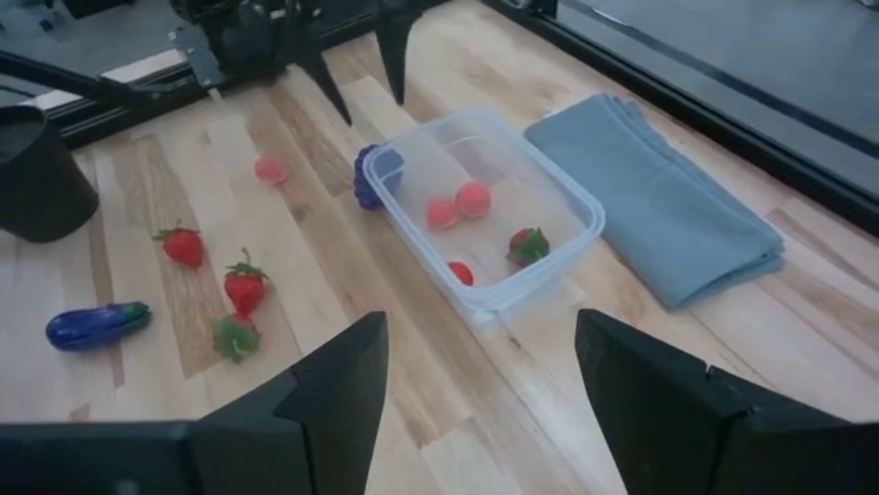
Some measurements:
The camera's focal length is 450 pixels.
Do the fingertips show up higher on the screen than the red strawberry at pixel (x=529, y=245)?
no
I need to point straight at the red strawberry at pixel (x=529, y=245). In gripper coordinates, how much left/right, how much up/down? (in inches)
right 2.3, down 2.6
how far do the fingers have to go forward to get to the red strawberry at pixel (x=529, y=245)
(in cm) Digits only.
24.3
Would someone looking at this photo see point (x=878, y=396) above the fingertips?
no
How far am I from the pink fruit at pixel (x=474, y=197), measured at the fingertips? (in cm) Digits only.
30.9
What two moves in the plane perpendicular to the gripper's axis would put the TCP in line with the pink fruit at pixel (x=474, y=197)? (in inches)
right 0.7, down 1.7
